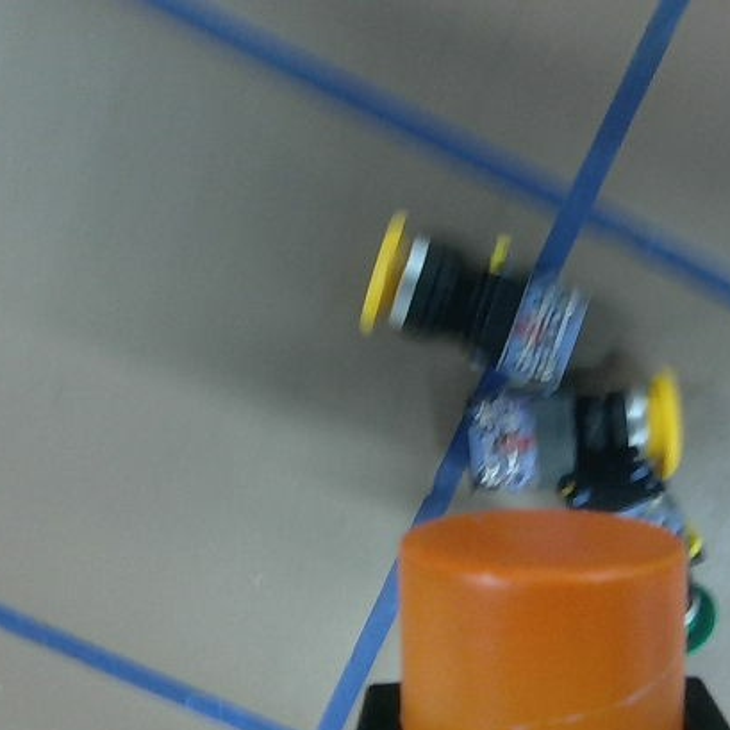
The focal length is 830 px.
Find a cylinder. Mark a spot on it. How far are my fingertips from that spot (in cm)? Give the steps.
Where the fingertips would meet: pixel (531, 727), depth: about 16.0 cm
Cylinder: pixel (543, 616), depth: about 11.8 cm
Forward = object depth - fingertip depth = 11.8 - 16.0 = -4.2 cm
Right of the fingertips: about -0.1 cm
Down from the fingertips: about -3.1 cm
Total distance = sqrt(forward^2 + right^2 + down^2) = sqrt((-4.2)^2 + (-0.1)^2 + (-3.1)^2) = 5.2 cm
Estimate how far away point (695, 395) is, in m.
0.34
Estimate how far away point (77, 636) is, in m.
0.36
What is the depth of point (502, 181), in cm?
32.7
